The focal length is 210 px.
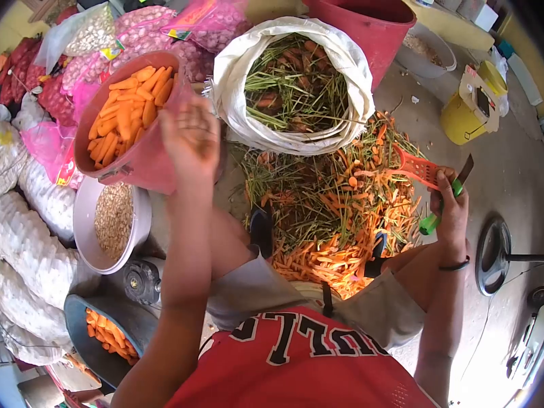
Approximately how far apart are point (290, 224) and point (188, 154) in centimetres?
52.4

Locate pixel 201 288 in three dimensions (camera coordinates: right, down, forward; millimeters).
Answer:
(-112, 135, 303)

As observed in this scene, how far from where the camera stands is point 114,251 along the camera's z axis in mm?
890

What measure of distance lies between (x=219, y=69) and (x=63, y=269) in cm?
119.1

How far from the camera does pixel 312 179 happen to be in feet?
2.30

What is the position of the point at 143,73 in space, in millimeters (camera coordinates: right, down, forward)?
(-423, -452, 509)

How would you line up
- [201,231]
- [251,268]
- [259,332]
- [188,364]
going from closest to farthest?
[188,364]
[259,332]
[201,231]
[251,268]

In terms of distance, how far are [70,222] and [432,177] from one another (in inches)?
61.03

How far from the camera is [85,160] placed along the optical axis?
503 millimetres

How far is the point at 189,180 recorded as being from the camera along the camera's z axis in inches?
11.93

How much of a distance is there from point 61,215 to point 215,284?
118.0 cm

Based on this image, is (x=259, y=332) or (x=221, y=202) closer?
(x=259, y=332)

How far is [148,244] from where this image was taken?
3.058ft

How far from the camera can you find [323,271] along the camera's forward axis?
66.6 centimetres

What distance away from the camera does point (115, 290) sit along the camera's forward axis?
0.88 meters

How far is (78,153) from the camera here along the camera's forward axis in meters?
0.48

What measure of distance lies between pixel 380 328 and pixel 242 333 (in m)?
0.28

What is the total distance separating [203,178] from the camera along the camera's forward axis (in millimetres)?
311

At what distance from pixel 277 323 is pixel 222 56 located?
27.38 inches

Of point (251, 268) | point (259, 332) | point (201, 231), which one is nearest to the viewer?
point (259, 332)

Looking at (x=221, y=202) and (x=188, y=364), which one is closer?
(x=188, y=364)

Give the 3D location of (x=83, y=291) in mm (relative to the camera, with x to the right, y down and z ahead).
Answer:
(-952, 440, 666)

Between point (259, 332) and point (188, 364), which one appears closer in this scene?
point (188, 364)
